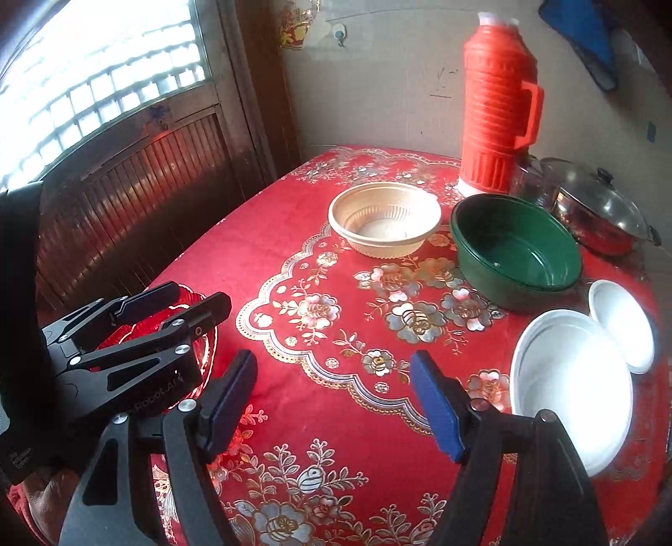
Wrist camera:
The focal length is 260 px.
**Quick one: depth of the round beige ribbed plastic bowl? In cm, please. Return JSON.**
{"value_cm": 36.8}

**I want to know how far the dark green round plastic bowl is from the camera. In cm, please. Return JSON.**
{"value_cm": 29.7}

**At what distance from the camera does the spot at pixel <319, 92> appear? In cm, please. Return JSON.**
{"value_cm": 59.2}

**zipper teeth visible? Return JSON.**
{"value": false}

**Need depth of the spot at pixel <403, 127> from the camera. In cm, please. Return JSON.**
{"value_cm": 55.6}

